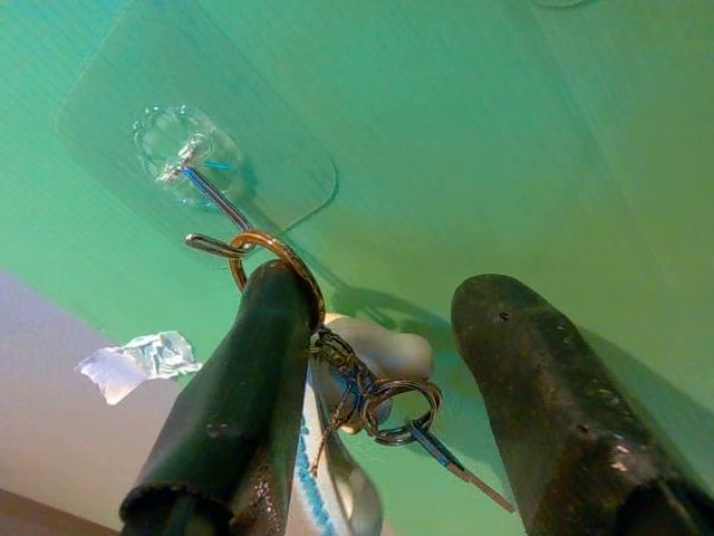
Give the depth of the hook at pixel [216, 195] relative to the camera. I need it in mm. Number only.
109

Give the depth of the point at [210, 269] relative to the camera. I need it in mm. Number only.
131

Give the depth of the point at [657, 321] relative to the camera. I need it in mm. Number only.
116

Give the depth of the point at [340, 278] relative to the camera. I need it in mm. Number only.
123

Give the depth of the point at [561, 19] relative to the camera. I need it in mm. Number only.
77

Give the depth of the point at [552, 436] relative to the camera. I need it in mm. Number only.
63

